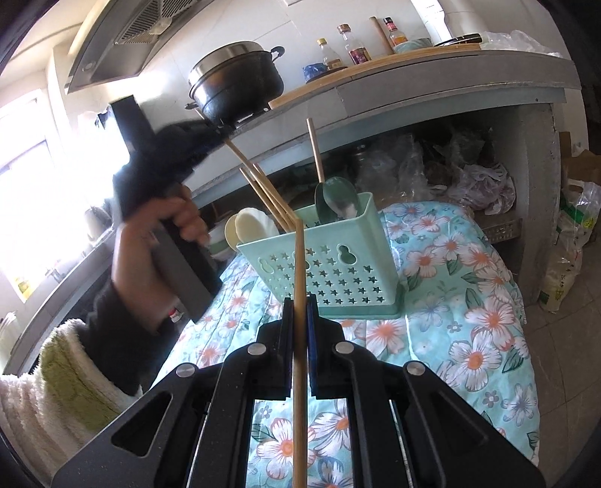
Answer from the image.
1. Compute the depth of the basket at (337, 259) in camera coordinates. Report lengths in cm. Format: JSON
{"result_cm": 24.2}
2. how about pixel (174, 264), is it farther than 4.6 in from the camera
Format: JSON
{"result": true}
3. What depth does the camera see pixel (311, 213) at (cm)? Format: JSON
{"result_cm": 29.9}
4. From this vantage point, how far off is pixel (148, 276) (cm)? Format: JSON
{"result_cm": 15.6}
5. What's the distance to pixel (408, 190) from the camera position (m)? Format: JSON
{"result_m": 0.542}
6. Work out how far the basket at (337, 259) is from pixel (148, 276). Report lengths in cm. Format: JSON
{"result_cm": 18.3}
